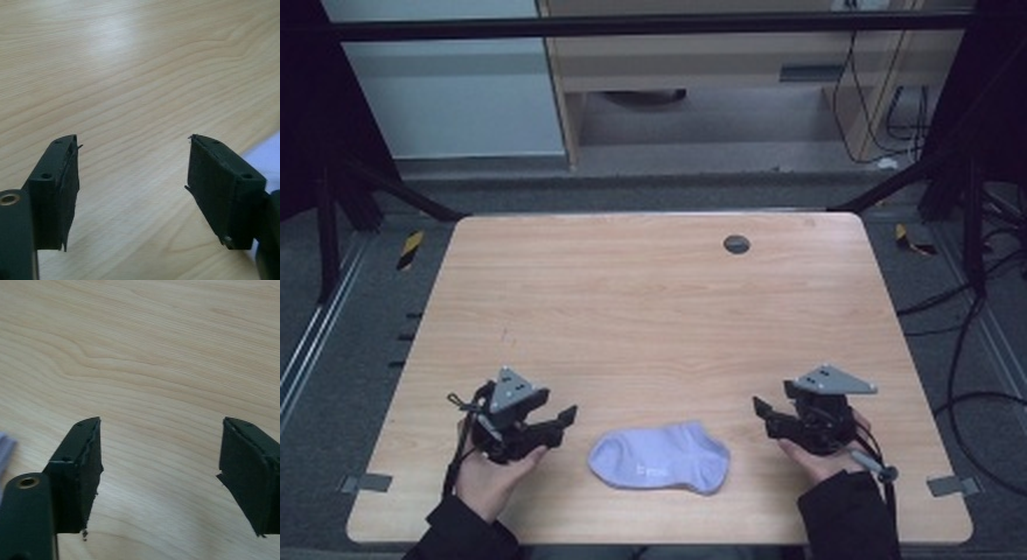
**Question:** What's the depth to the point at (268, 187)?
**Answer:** 0.169m

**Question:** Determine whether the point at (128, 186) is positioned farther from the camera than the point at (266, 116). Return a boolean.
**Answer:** false

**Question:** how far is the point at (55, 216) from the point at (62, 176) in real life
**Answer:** 0.012m

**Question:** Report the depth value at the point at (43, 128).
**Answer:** 0.172m

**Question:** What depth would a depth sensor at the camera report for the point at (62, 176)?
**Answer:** 0.075m

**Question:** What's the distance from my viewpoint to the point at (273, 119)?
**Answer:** 0.211m

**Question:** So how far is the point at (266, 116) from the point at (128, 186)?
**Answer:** 0.127m

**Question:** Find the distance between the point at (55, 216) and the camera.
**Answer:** 0.071m

